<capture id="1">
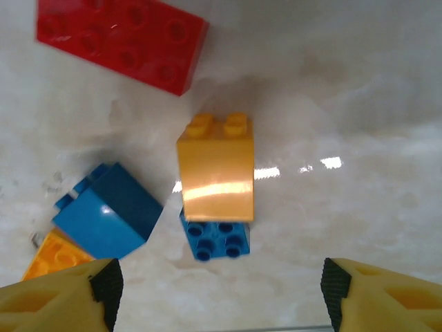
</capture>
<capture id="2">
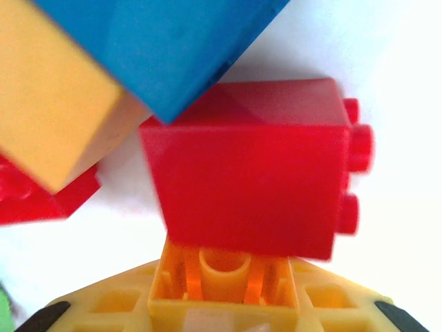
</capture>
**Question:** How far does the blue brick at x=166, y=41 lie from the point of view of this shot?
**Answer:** It's about 0.043 m away.

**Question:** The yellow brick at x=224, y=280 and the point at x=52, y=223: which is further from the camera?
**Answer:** The point at x=52, y=223, by depth.

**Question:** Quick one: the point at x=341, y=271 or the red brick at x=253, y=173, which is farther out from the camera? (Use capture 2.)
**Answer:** The point at x=341, y=271, by depth.

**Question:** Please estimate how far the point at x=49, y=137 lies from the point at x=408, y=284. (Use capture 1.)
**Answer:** Estimated: 0.171 m.

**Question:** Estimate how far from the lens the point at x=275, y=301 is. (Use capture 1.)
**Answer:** Maybe 0.186 m.

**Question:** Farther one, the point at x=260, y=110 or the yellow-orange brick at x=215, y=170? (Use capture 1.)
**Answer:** The point at x=260, y=110 lies farther out.

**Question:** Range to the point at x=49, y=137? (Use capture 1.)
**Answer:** I'd estimate 0.149 m.

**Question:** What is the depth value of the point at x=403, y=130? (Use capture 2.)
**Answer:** That's 0.069 m.

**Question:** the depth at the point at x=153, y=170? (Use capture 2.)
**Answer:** It's 0.057 m away.

